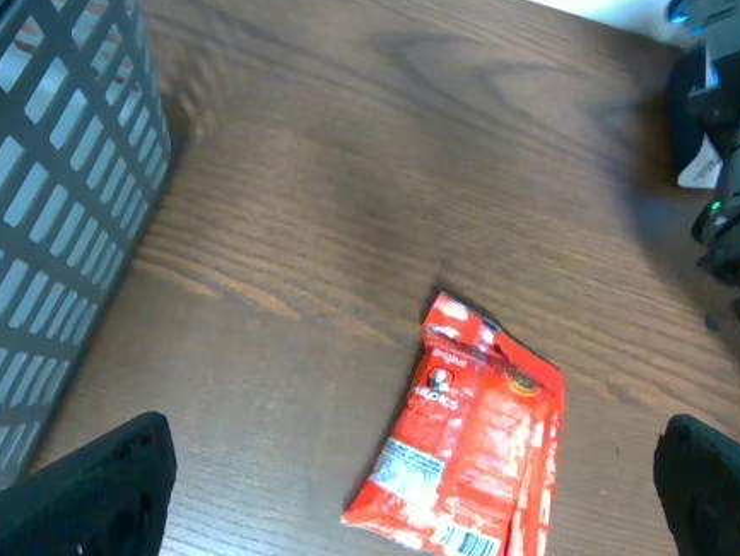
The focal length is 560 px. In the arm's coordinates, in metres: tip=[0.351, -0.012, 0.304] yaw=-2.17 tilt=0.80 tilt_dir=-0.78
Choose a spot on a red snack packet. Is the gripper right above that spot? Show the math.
Red snack packet: pixel (458, 490)
Where the gripper would land: (326, 439)
Gap right in the image ≈ 0.086 m
Gap up in the image ≈ -0.031 m
Image right, in the arm's axes = (cos(yaw), sin(yaw)) = (cos(-2.17), sin(-2.17)) = (-0.564, -0.826)
Image up, in the arm's axes = (-sin(yaw), cos(yaw)) = (0.826, -0.564)
Move = gap right · image right + gap up · image up = 0.086 · (-0.564, -0.826) + (-0.031) · (0.826, -0.564) = (-0.074, -0.054) m
Target = tip + move = (0.351, -0.012) + (-0.074, -0.054) = (0.277, -0.066) m
Length of the move = √((-0.074)² + (-0.054)²) = 0.092 m
Lined up (within 0.02 m)? 0.092 ≥ 0.02, so no
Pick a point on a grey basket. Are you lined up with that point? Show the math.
Grey basket: pixel (17, 144)
Where the gripper would land: (326, 439)
Gap right in the image ≈ -0.127 m
Gap up in the image ≈ 0.101 m
Image right, in the arm's axes = (cos(yaw), sin(yaw)) = (cos(-2.17), sin(-2.17)) = (-0.564, -0.826)
Image up, in the arm's axes = (-sin(yaw), cos(yaw)) = (0.826, -0.564)
Move = gap right · image right + gap up · image up = -0.127 · (-0.564, -0.826) + 0.101 · (0.826, -0.564) = (0.155, 0.048) m
Target = tip + move = (0.351, -0.012) + (0.155, 0.048) = (0.506, 0.036) m
Length of the move = √(0.155² + 0.048²) = 0.162 m
Lined up (within 0.02 m)? 0.162 ≥ 0.02, so no
